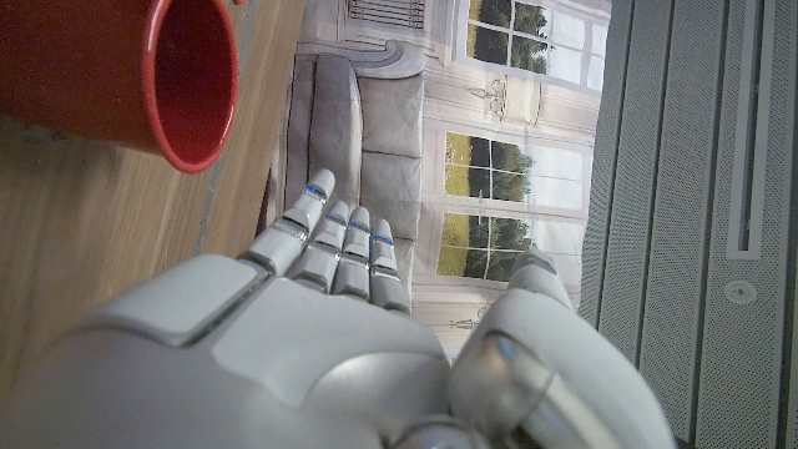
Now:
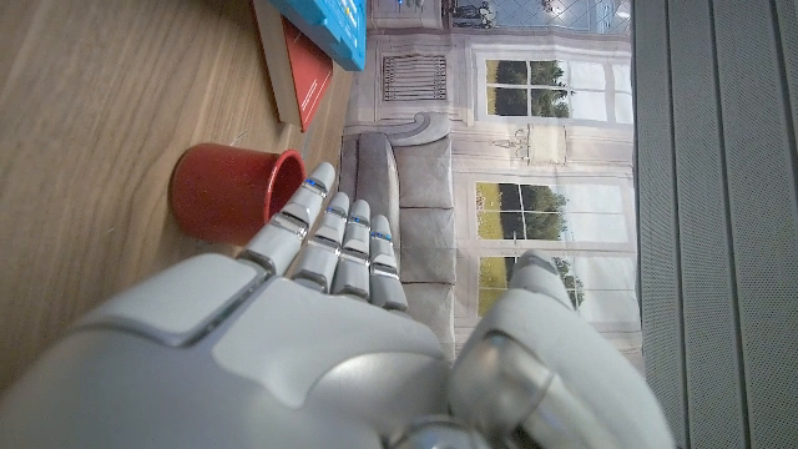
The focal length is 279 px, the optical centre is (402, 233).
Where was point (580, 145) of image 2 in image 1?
[552, 105]
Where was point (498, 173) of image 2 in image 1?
[470, 125]
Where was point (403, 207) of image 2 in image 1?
[366, 151]
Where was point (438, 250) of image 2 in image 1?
[402, 202]
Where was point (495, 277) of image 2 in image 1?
[458, 235]
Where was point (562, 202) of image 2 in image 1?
[529, 164]
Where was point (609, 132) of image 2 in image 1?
[579, 96]
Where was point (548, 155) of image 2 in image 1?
[520, 112]
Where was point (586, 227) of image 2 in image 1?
[547, 191]
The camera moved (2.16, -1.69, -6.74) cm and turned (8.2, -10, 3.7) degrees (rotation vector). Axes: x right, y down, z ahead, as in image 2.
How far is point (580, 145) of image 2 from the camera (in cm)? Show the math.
Same point in image 1: (552, 105)
Lens distortion: small, but non-square pixels can throw off triangulation
Depth by eye ≈ 83.2 cm
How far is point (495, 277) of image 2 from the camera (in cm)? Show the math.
Same point in image 1: (458, 235)
Lens distortion: small
Corrected for the turn = (458, 235) rotated by (-8.2, 10, -3.7) degrees = (513, 271)
Disparity in x = 513 - 495 = 18 px
Pixels from centre = 513 - 402 = 111 px
Depth = (focal length * move right - pixels from centre * move ahead) / disparity = (279 * 2.16 - 111 * (-6.74)) / 18 = (602.64 - (-748.14)) / 18 = 1350.78 / 18 = 75.0 cm
